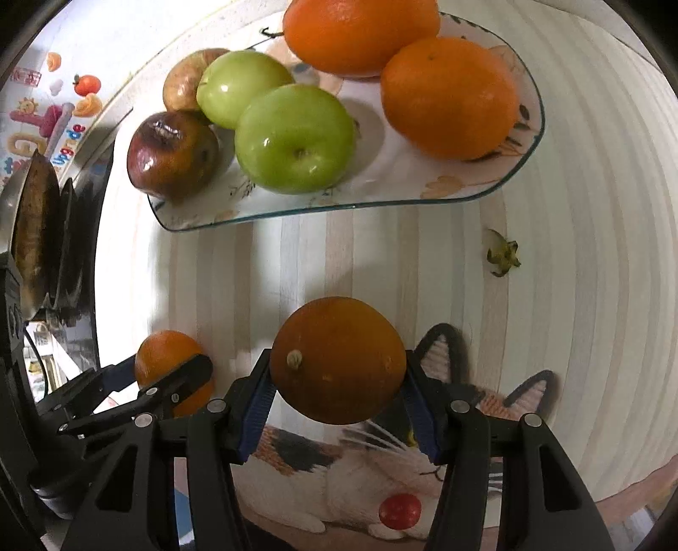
Operator: To stack the orange at pixel (448, 94) on top of the brown round fruit at pixel (337, 356), which way across the picture must the orange at pixel (448, 94) be moved, right or left?
Robot: left
Operator: Measuring in pixels up from the bottom edge of the photo, is the brown round fruit at pixel (337, 356) at a lesser height than the orange at pixel (448, 94)?
Robot: yes
Operator: If the orange at pixel (448, 94) were turned to face toward the brown round fruit at pixel (337, 356), which way would it face in the image, right or left?
Robot: left
